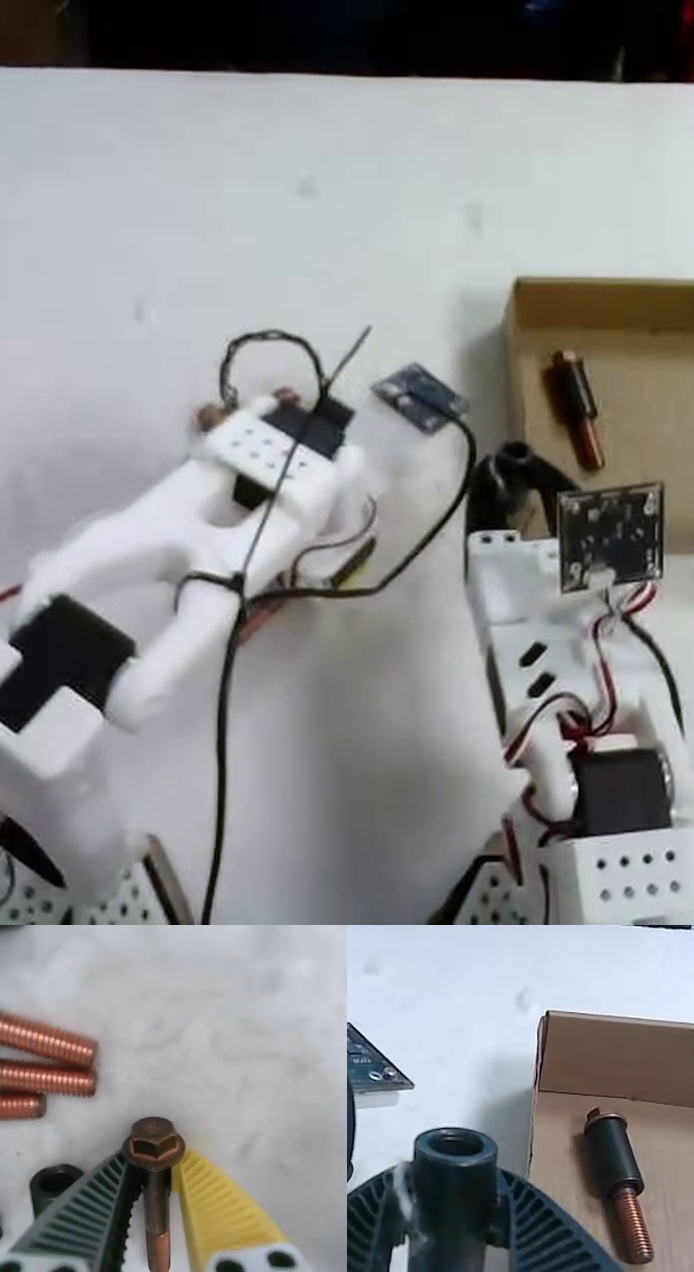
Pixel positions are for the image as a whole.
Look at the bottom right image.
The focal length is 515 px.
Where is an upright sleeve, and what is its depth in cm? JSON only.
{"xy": [455, 1163], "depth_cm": 11.2}
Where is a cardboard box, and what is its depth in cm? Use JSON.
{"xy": [687, 1067], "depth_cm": 30.3}
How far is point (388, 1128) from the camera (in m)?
0.318
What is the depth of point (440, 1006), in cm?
41.0
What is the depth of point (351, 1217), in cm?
10.8
